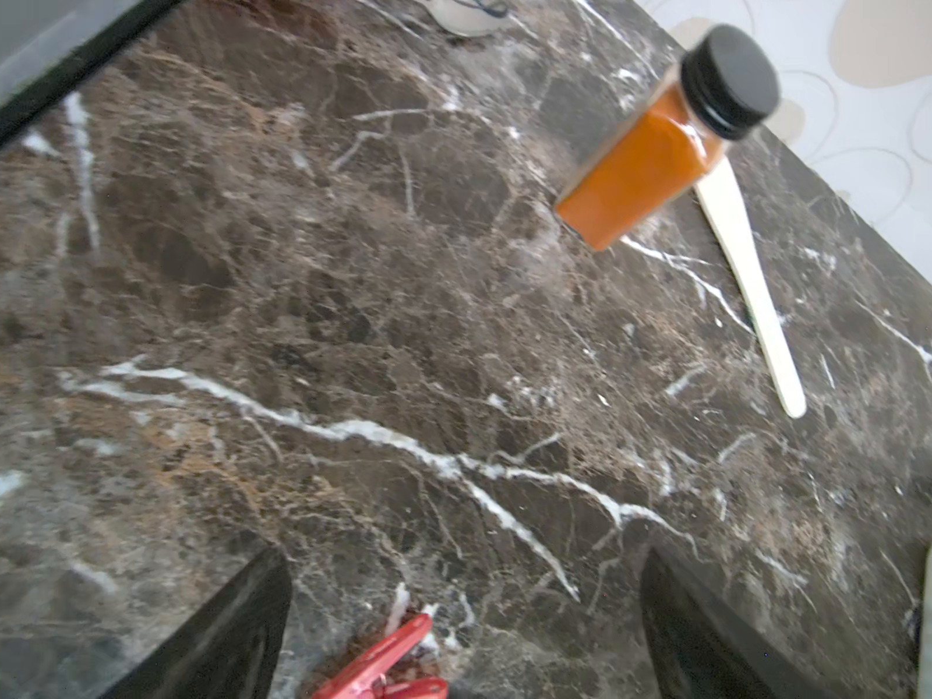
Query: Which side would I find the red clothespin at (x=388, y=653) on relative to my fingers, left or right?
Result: Pretty sure it's left.
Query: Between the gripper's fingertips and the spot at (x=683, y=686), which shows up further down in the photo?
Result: In the photo, the spot at (x=683, y=686) appears further down.
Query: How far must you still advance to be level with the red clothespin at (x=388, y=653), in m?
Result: Roughly 0.022 m.
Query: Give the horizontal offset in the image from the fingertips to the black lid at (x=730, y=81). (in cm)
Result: 10.6 cm to the right, more or less.
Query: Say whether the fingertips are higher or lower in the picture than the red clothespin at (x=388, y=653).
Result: In the picture, the fingertips appear higher than the red clothespin at (x=388, y=653).
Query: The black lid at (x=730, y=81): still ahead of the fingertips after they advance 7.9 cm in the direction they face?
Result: Yes
